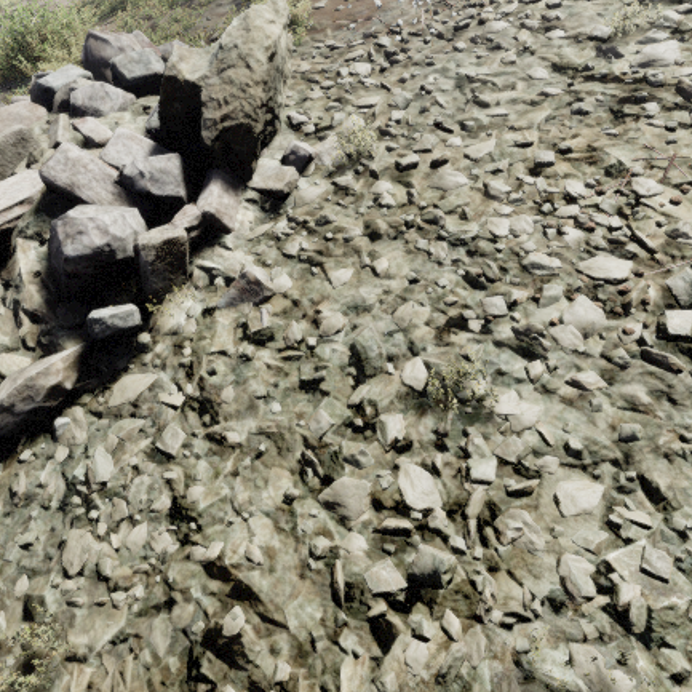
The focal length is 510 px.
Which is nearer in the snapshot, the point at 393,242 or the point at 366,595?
the point at 366,595

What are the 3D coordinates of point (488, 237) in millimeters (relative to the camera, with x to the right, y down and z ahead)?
(829, -656, 3072)

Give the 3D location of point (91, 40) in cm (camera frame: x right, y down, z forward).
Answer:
(-241, -290, 443)

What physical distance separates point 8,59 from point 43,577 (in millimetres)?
7011

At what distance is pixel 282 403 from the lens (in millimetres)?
2793

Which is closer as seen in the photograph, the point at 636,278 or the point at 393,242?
the point at 636,278

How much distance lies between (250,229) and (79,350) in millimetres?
1375

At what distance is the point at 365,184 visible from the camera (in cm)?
353

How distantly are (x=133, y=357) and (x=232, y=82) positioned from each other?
1929 millimetres

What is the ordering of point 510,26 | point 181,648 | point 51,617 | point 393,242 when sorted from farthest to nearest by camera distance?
point 510,26 → point 393,242 → point 51,617 → point 181,648

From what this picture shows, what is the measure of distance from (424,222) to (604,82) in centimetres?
168

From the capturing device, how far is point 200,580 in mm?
2422

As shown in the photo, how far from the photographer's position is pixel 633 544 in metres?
2.17

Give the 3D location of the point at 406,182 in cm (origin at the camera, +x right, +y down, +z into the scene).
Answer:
(40, -112, 345)

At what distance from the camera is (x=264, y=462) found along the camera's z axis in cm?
264

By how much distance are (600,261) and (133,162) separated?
2.92 m

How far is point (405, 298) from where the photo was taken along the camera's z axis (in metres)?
2.97

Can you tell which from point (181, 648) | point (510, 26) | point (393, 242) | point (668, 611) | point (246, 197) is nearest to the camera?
point (668, 611)

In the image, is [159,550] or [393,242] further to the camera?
[393,242]

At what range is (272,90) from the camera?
3513 millimetres

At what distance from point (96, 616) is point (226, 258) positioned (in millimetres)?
2132

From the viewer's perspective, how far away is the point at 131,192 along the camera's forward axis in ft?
11.0

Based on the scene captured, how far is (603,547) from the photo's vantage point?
85.7 inches
